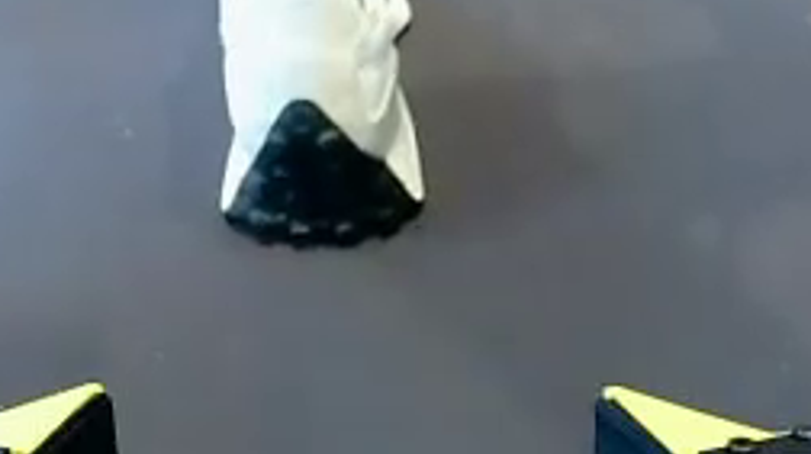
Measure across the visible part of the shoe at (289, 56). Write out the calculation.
Actual size ≈ 6.8 cm
Edges: (226, 56), (397, 56)
Size in pixels = 397 - 226 = 171 px
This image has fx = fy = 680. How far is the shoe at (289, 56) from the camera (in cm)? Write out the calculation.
Distance from the camera = focal length × actual size / size in pixels = 680 × 6.8 / 171 = 27.0 cm
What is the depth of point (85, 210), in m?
0.327
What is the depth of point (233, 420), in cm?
23.9
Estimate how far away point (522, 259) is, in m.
0.285
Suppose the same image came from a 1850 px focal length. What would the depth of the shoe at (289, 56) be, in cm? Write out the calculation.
Distance from the camera = focal length × actual size / size in pixels = 1850 × 6.8 / 171 = 73.6 cm
